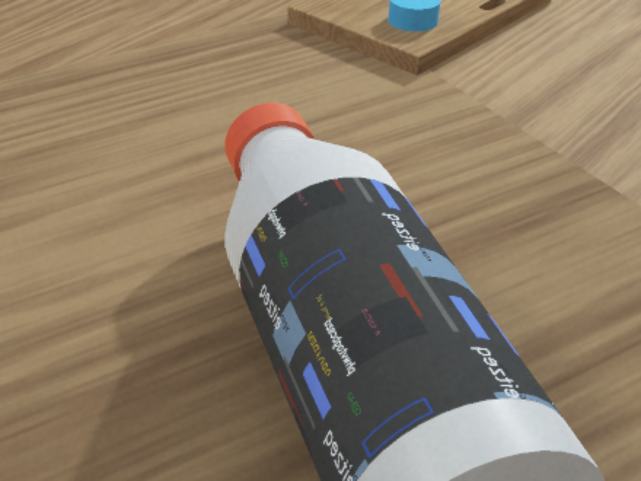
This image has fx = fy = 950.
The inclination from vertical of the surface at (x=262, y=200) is 47 deg.
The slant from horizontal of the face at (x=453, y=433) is 16 deg.
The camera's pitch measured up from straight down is 53 deg.
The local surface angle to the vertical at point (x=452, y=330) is 79 deg.
